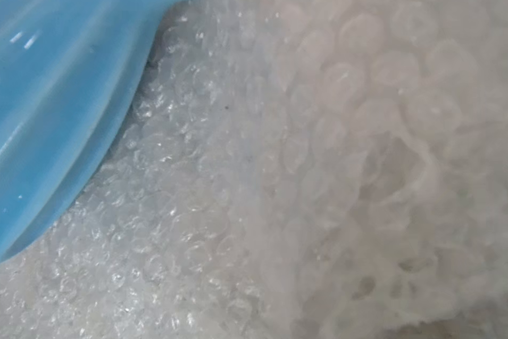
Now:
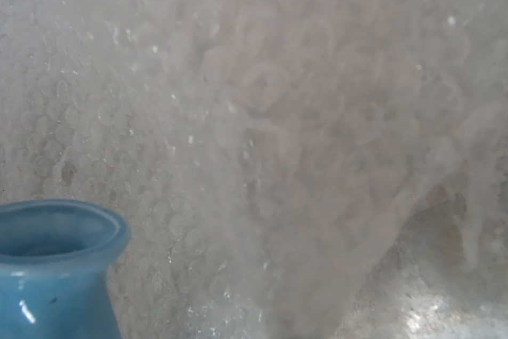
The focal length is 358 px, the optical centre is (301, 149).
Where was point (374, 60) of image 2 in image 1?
moved
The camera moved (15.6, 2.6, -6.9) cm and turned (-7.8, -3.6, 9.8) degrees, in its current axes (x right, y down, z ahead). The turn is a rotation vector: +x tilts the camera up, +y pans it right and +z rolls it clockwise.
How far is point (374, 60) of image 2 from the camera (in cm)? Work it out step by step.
Same point in image 1: it moved, so can't triangulate
Estimated depth ≈ 10.6 cm
